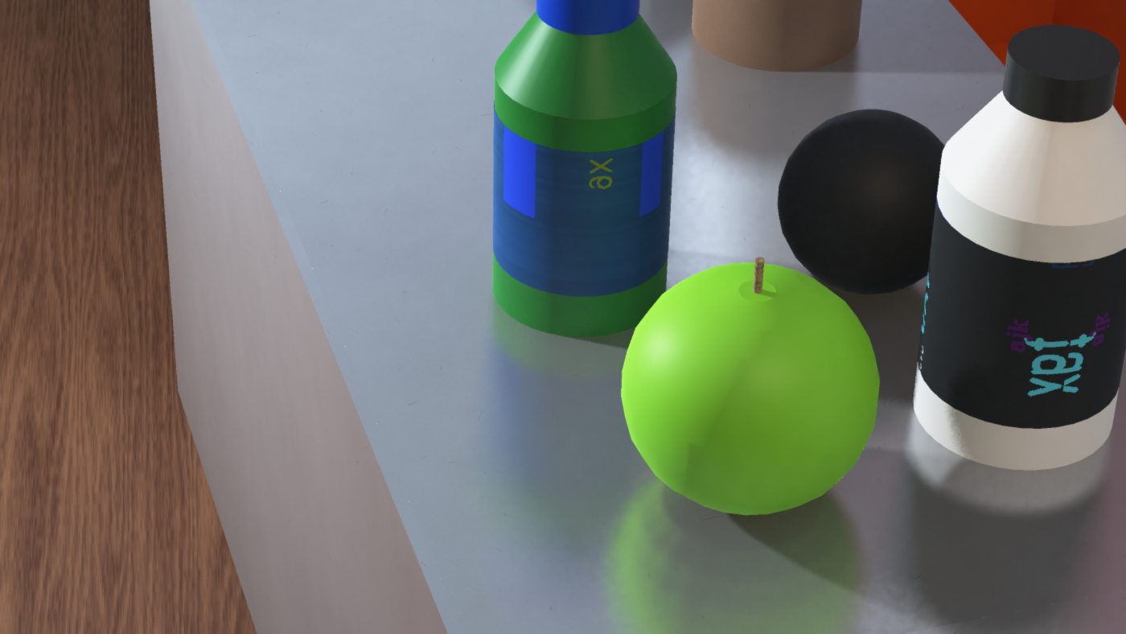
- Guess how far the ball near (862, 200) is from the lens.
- 82.7 centimetres.
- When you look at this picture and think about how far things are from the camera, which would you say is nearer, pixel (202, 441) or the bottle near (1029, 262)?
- The bottle near (1029, 262).
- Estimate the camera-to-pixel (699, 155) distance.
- 92.8 centimetres.
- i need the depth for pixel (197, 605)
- 111.2 centimetres.
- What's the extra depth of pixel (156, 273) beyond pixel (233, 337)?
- 26.9 centimetres.
